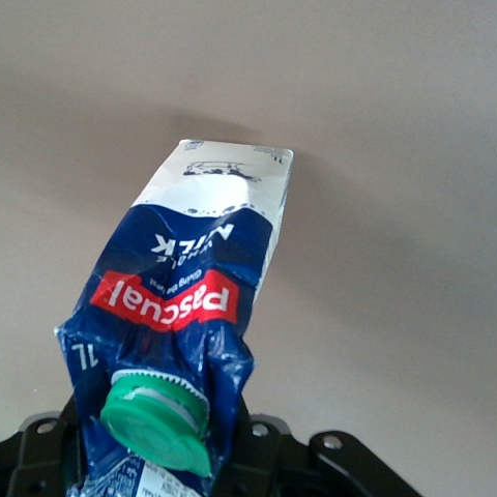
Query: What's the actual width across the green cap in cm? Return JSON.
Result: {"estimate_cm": 3.0}
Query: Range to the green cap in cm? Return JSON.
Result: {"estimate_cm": 10.8}
